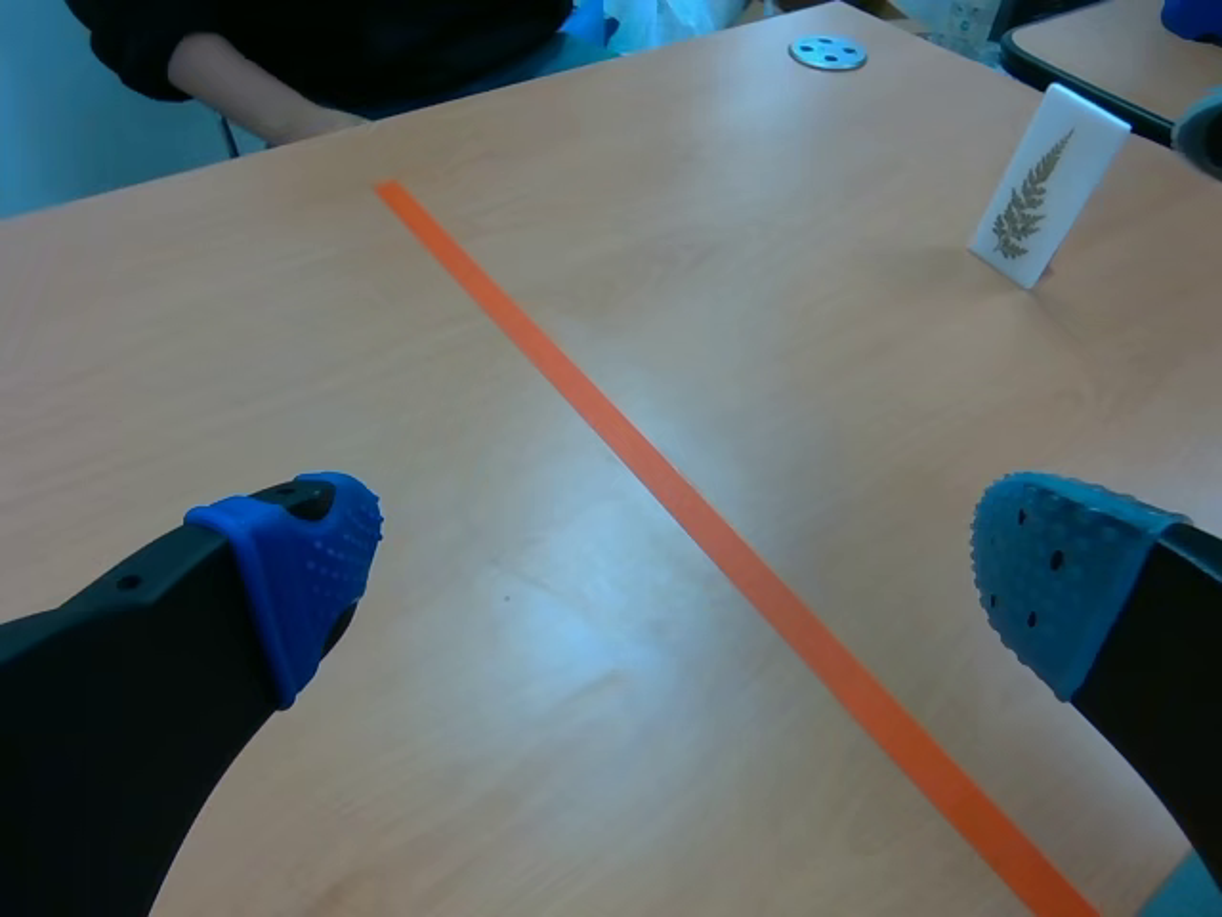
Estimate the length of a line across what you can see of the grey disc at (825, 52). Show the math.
Real span: about 7.8 cm
Edge pixels: (789, 52), (865, 52)
Apparent span = 865 - 789 = 76 px
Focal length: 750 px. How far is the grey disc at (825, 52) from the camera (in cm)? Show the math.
Distance = focal length * real span / apparent span = 750 * 7.8 / 76 = 77.0 cm
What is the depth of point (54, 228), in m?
0.507
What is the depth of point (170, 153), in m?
0.971
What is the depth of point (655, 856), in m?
0.278
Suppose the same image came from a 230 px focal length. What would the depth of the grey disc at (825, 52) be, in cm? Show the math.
Distance = focal length * real span / apparent span = 230 * 7.8 / 76 = 23.6 cm
